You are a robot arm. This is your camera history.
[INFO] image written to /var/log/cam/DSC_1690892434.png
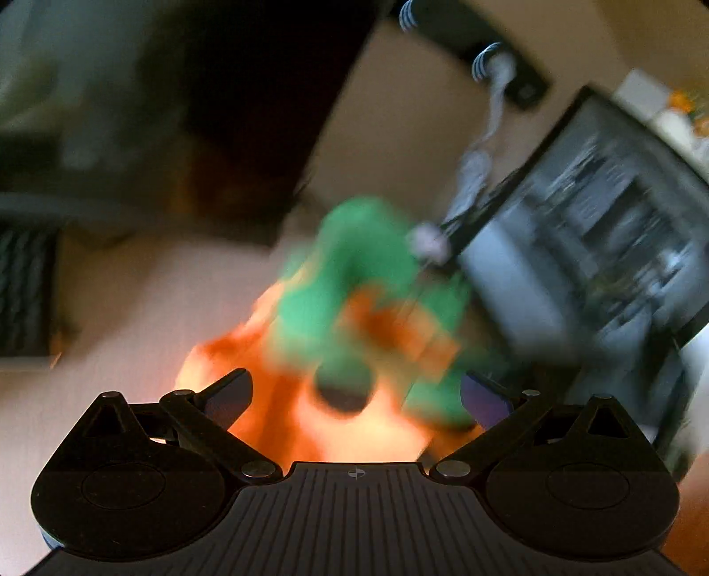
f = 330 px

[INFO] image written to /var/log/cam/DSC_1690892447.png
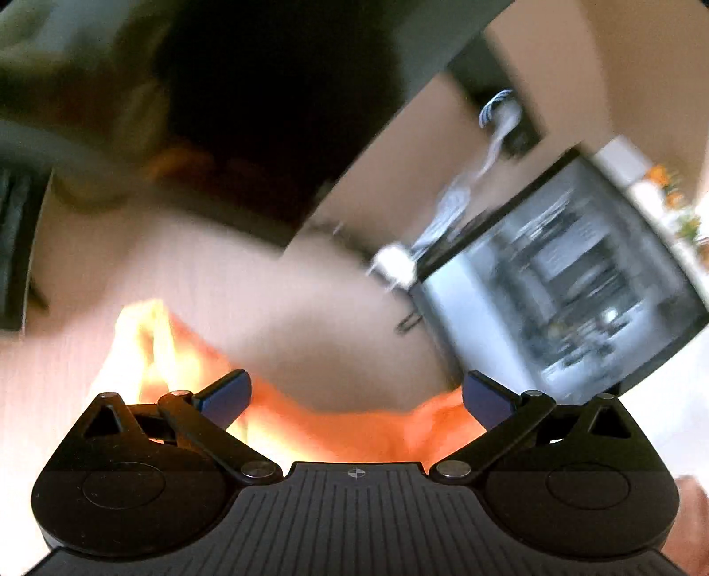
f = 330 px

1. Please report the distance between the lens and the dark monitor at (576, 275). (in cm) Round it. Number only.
44
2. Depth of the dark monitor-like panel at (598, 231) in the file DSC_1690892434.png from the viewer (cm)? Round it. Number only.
38
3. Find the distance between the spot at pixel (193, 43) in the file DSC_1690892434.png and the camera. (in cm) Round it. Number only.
13
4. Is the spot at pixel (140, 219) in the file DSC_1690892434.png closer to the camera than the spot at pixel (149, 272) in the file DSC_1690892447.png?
yep
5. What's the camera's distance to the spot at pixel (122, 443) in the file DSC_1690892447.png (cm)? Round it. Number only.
6
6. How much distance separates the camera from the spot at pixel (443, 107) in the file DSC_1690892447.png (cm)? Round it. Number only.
43
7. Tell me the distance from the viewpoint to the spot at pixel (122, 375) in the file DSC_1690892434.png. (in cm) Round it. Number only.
20
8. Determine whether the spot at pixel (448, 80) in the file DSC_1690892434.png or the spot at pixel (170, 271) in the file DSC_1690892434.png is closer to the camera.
spot at pixel (170, 271) in the file DSC_1690892434.png
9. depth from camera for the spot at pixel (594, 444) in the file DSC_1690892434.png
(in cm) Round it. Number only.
6
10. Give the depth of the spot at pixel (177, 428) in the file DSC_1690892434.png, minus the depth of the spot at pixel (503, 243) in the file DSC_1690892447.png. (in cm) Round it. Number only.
-45
